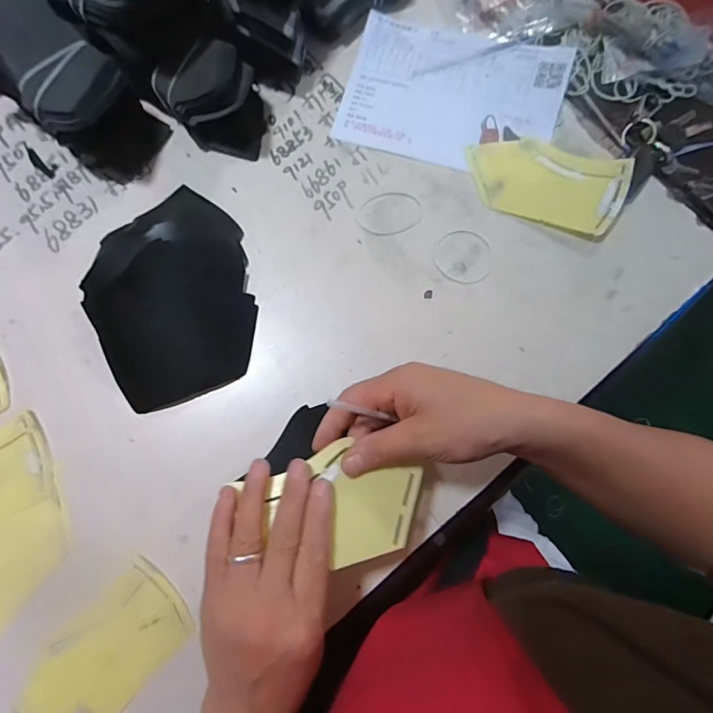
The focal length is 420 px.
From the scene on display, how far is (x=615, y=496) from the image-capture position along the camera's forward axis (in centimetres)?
28.6

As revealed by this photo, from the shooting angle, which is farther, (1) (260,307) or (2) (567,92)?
(2) (567,92)

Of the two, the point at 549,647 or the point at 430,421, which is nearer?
the point at 549,647

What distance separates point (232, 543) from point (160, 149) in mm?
367

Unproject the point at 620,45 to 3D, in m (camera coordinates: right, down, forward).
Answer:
(0.267, -0.316, 0.440)

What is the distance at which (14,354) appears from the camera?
351mm

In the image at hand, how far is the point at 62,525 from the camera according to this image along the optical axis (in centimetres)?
33.0

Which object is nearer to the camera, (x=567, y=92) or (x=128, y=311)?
(x=128, y=311)

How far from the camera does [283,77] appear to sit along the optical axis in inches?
16.85

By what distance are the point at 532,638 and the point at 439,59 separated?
0.494 m

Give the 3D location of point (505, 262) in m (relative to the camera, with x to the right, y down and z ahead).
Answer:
(0.135, -0.086, 0.393)

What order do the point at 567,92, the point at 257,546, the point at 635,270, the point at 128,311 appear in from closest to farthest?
the point at 257,546, the point at 128,311, the point at 635,270, the point at 567,92

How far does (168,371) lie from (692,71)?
59.5 centimetres

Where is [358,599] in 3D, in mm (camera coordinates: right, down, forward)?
(0, 187, 328)

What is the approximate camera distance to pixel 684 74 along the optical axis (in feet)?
1.466

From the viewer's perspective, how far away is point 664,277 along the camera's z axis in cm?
39.4

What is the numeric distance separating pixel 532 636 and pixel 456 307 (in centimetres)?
24.5

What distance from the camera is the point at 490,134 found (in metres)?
0.421

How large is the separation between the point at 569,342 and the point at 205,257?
328mm

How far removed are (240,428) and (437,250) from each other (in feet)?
0.778

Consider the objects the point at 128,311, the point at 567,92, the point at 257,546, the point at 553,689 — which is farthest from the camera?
the point at 567,92

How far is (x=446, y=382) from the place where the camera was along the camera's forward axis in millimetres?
276

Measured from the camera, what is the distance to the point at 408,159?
416 millimetres
